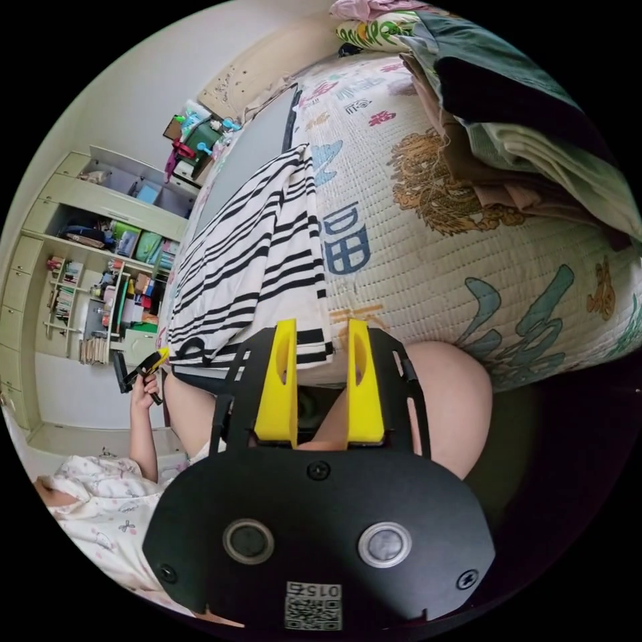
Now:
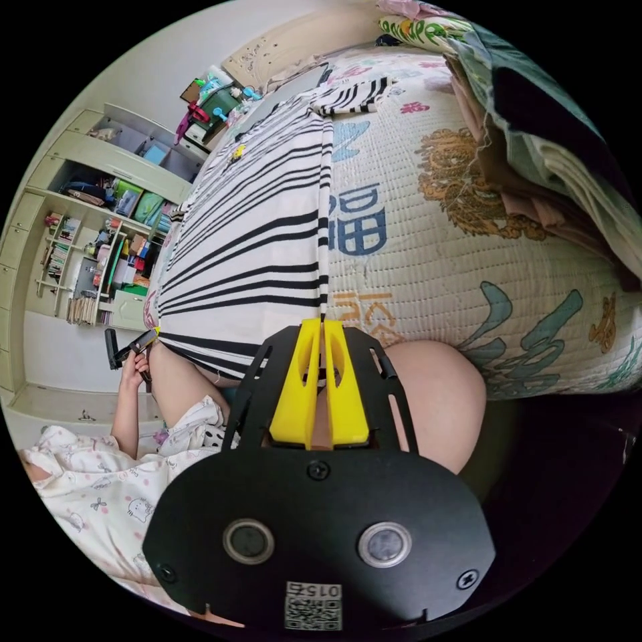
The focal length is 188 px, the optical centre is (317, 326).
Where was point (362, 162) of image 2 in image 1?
[340, 183]
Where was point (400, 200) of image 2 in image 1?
[378, 215]
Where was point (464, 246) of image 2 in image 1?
[443, 247]
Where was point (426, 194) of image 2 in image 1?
[402, 204]
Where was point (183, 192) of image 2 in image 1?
[180, 228]
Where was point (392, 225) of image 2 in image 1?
[374, 240]
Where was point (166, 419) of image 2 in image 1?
[187, 449]
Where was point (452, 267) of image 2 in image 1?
[435, 270]
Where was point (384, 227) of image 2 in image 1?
[366, 243]
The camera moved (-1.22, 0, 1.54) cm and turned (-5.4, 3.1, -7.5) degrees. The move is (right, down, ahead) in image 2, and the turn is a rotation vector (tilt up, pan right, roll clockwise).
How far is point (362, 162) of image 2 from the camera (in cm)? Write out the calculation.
In image 1: (340, 183)
Lens distortion: too large to triangulate
Depth ≈ 20.7 cm
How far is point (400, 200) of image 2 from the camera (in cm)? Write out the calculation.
In image 1: (378, 215)
Lens distortion: too large to triangulate
Depth ≈ 17.3 cm
